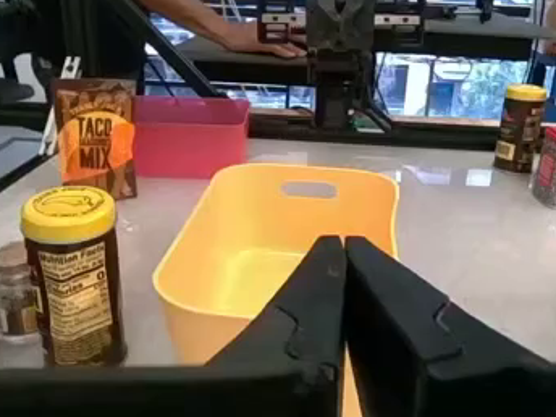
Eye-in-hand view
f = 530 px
Prompt: If this photo were cut into a left photo and a right photo, which one, right or left, would the yellow-lidded jar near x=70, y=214 mostly fit into?
Response: left

Prompt: If this photo were placed immediately to the right of another photo, would the yellow-lidded jar be closer to the join than to this photo's outer edge?
Response: yes

